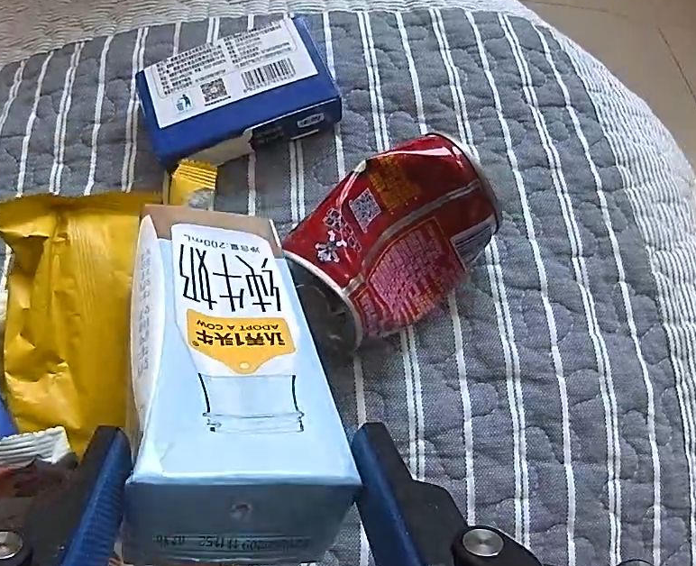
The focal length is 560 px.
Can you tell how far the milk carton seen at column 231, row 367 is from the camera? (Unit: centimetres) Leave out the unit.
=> 12.3
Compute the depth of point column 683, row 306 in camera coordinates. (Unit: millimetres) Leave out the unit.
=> 233
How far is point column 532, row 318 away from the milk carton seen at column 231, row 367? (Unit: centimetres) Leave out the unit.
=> 15.3
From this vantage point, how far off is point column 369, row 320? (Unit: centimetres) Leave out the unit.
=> 19.5
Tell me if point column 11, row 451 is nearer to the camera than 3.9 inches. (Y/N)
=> N
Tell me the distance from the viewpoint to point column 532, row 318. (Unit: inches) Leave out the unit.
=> 9.1
